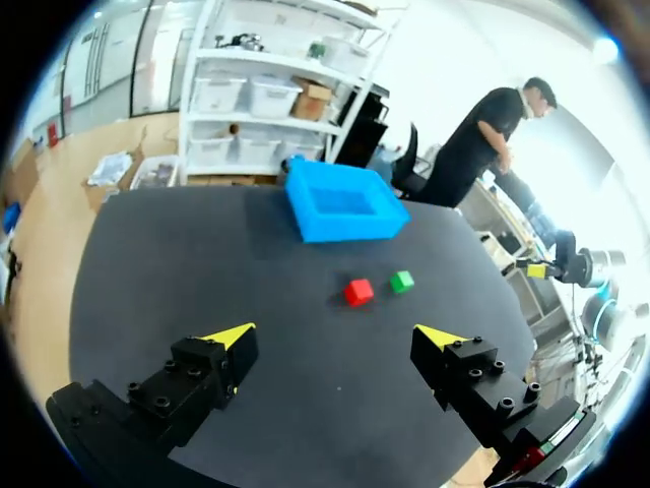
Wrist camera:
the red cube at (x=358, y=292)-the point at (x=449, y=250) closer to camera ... The red cube at (x=358, y=292)
